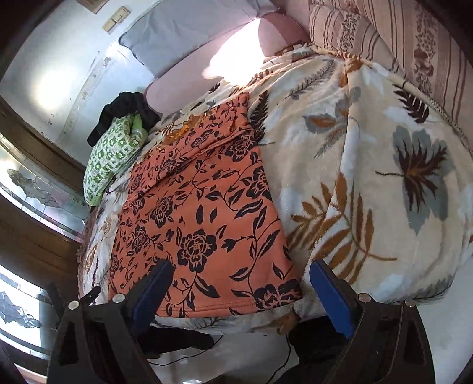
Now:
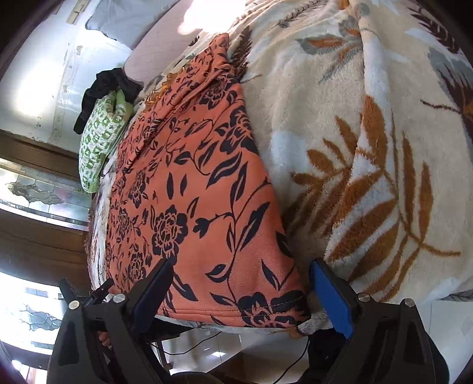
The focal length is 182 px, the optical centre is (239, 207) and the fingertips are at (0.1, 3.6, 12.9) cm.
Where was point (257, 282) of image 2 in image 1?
[269, 277]
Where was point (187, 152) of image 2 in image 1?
[218, 192]
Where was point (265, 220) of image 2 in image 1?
[276, 239]
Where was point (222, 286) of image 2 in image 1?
[243, 283]
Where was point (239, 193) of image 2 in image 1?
[260, 224]
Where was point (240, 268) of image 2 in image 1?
[258, 269]
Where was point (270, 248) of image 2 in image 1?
[279, 255]
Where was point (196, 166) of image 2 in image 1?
[226, 203]
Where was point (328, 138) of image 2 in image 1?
[315, 195]
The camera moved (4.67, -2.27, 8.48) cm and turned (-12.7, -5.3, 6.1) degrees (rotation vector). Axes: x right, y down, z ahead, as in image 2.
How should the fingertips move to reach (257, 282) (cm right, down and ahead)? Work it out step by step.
In image 1: (269, 277)
Lens distortion: small
Without the rotation = (269, 277) rotated by (12.7, 5.3, -6.1) degrees = (289, 230)
Disparity in y = 230 - 282 = -52 px
Pixels from centre = 230 - 207 = 23 px
Depth = (focal length * move down - pixels from centre * move ahead) / disparity = (182 * (-2.27) - 23 * 8.48) / (-52) = (-413.14 - 195.04) / (-52) = -608.18 / (-52) = 11.7 cm
Right of the camera: about 1.3 cm
Down from the camera: about 5.1 cm
Offset = (right, down, depth) - fingertips = (1.3, 5.1, 11.7) - (0.1, 3.6, 12.9) = (1.2, 1.5, -1.2) cm
If I closed now, would that point be between the fingertips? maybe
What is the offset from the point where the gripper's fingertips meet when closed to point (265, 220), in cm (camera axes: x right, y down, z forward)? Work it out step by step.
In image 1: (276, 239)
Lens distortion: small
Without the rotation = (276, 239) rotated by (12.7, 5.3, -6.1) degrees = (295, 194)
Disparity in x = 295 - 265 = 30 px
Pixels from centre = 295 - 239 = 56 px
Depth = (focal length * move right - pixels from centre * move ahead) / disparity = (182 * 4.67 - 56 * 8.48) / 30 = (849.94 - 474.88) / 30 = 375.06 / 30 = 12.5 cm
Right of the camera = (x - centre x) * depth / focal length = (265 - 239) * 12.5 / 182 = 1.8 cm
Down from the camera = (y - centre y) * depth / focal length = (220 - 207) * 12.5 / 182 = 0.9 cm
Offset = (right, down, depth) - fingertips = (1.8, 0.9, 12.5) - (0.1, 3.6, 12.9) = (1.7, -2.7, -0.4) cm
If I closed now, would that point be between the fingertips? no
